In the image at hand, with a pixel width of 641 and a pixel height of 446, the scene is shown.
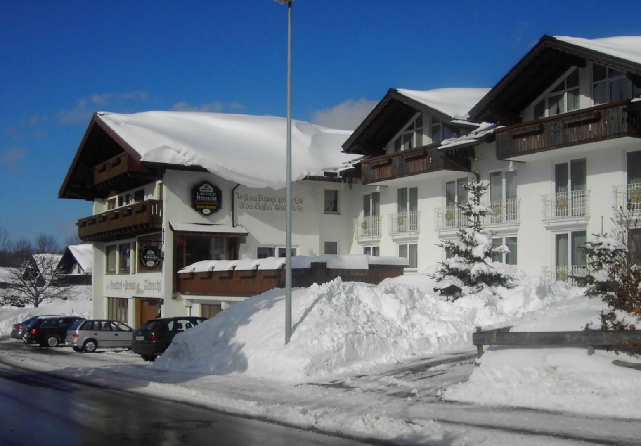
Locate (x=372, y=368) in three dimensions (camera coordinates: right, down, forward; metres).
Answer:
(1.24, 3.47, 17.80)

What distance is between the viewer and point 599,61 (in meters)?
24.0

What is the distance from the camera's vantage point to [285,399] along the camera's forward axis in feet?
47.7

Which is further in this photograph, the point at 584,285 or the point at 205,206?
the point at 205,206

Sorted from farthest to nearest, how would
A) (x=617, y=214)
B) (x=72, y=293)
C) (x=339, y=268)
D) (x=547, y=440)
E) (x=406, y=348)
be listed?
(x=72, y=293), (x=339, y=268), (x=617, y=214), (x=406, y=348), (x=547, y=440)

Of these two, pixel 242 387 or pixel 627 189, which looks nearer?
pixel 242 387

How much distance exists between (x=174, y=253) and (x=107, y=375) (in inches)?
611

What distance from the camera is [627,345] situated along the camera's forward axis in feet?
39.8

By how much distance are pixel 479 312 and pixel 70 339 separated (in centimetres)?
1833

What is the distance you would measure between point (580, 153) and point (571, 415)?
1702 cm

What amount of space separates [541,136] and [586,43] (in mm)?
3451

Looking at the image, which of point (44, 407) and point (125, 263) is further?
point (125, 263)

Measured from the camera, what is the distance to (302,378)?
17.1 m

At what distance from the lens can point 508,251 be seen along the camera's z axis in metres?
24.4

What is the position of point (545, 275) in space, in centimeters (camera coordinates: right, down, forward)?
(829, 193, 2753)

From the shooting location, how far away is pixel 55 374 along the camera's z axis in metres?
21.3

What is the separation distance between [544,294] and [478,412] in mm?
11697

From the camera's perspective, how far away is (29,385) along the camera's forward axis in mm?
18156

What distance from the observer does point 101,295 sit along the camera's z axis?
4662cm

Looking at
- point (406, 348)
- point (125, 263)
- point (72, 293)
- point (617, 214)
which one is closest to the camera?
point (406, 348)

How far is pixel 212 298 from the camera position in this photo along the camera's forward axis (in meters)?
33.3

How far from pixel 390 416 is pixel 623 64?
15.8 m

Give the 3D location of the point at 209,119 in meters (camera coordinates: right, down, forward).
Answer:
(-6.80, -6.33, 45.62)
